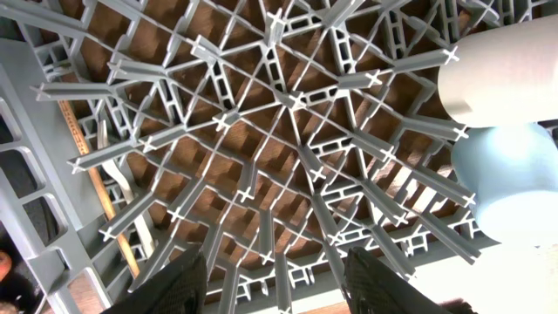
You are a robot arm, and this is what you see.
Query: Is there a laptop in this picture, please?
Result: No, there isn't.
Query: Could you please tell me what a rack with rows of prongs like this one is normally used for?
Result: It is normally used for holding dishes while they are washed or dried.
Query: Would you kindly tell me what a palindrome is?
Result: A palindrome is a word or phrase that reads the same forwards and backwards.
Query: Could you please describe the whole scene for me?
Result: A grey dish rack with rows of slanted prongs fills most of the view, above a brown surface. A white cup-like item and a light-blue one sit at the right, and some slender utensils are on the left. Two dark gripper fingers show at the bottom edge.
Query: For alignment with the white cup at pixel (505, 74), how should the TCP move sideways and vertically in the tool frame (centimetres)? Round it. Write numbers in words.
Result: fifteen centimetres to the right; four centimetres up
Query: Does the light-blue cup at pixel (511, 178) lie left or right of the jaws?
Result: right
